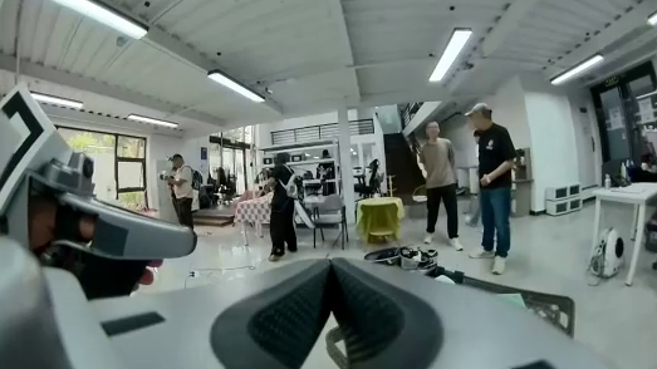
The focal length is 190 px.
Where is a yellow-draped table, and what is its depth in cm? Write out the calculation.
Location: (382, 220)
Edges: (357, 220), (402, 220)
Size in pixels = 402 - 357 = 45 px
Actual size ≈ 62.0 cm
Distance = focal length · actual size / size in pixels = 190 · 62.0 / 45 = 261.8 cm
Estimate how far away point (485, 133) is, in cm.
160.8
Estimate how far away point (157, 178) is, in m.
4.10
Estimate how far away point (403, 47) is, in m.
2.40
